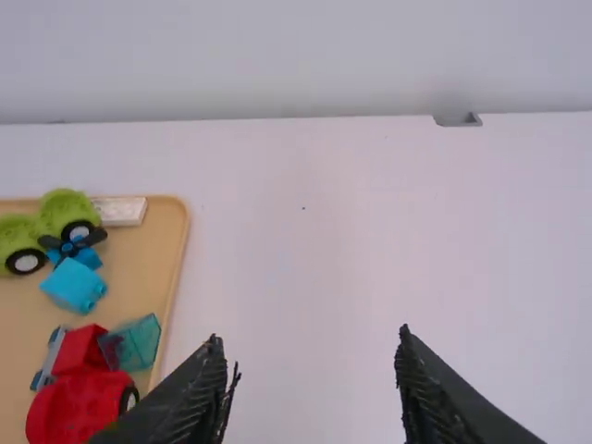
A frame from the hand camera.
Along the gripper frame's vertical axis, how far is the red wheeled block at (79, 407) from where the gripper points in centimeters? Return JSON. Positive means up. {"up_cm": -13.3}
Sideways, where's the red wheeled block at (79, 407) compared to the fingertips in centimeters? Return JSON. Count right as positive. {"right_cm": -14.4}
Forward gap along the tool axis between gripper tips and the red wheeled block at (79, 407) in centimeters? Return JSON. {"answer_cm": 8.4}
